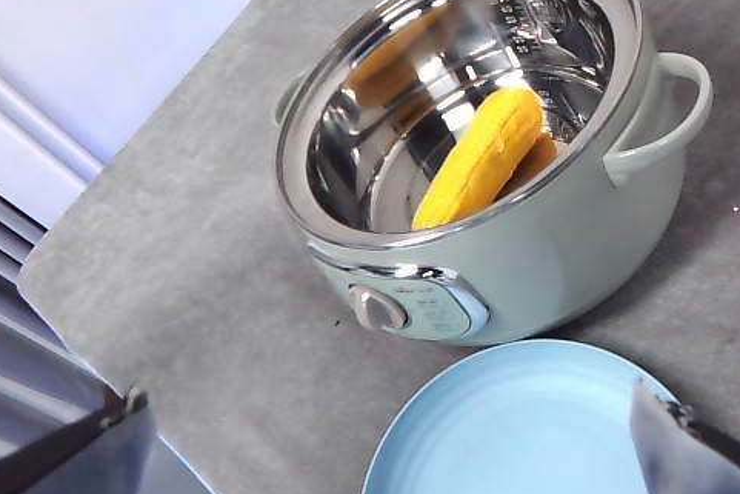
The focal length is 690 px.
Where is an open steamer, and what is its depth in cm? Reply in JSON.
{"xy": [571, 245], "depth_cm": 37.5}
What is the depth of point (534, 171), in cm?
47.4
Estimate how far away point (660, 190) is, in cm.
39.5
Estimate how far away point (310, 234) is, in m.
0.41
